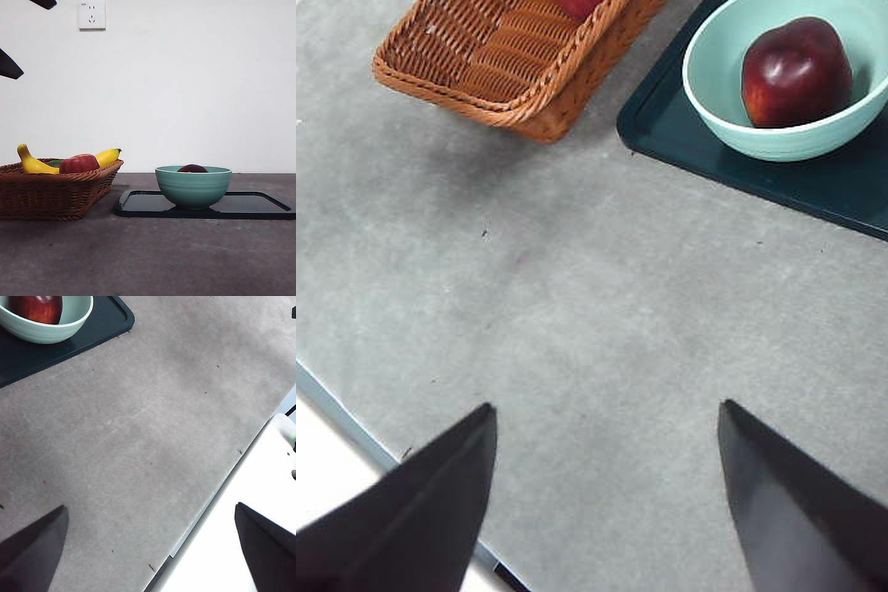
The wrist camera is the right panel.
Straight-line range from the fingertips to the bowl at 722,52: 30.6 centimetres.
